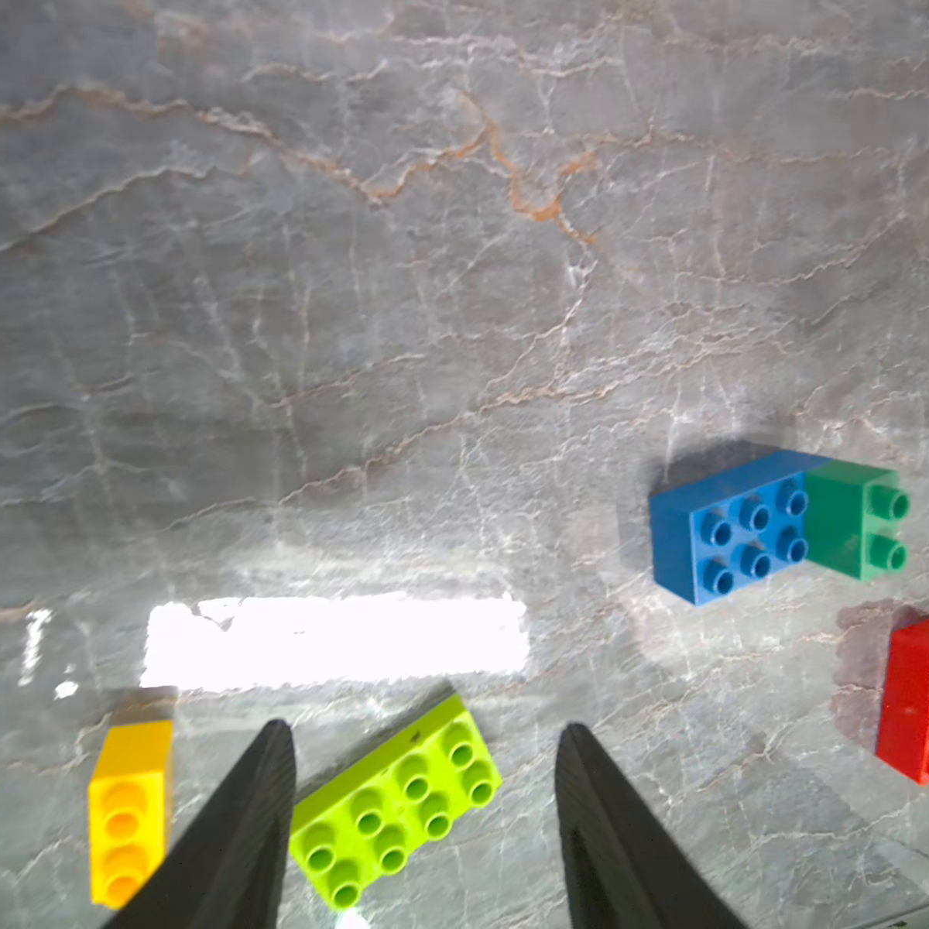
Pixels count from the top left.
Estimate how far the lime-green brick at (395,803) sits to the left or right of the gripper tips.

0.7 centimetres left, approximately.

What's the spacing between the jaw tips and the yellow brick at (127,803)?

Around 7.4 centimetres, I'd say.

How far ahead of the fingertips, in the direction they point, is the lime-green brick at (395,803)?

About 3.4 centimetres along the axis.

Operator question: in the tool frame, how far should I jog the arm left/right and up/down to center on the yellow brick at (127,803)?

You'd move 6.7 centimetres left and 3.1 centimetres down.

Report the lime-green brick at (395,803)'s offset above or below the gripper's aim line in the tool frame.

Nudge it 7.0 centimetres down.

